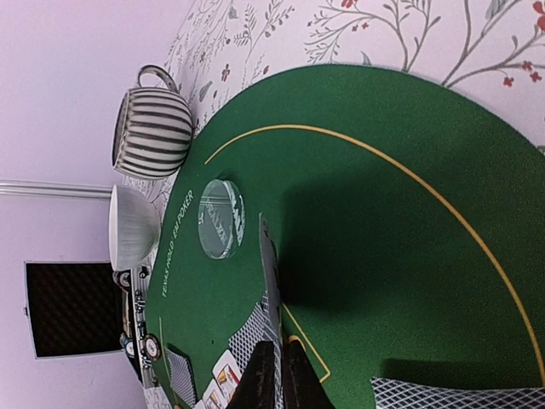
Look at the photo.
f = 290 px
Of the spot at (139, 175) and the pale green dealer disc near (220, 217), nearest the camera position is the pale green dealer disc near (220, 217).
The camera is separated from the spot at (243, 289) by 19 centimetres.
The image puts the spot at (59, 285) at a depth of 47 centimetres.
Comparing the spot at (119, 308) and the spot at (367, 191), the more distant object is the spot at (119, 308).
Between the pale green dealer disc near (220, 217) and the spot at (367, 191), the distance is 12 centimetres.
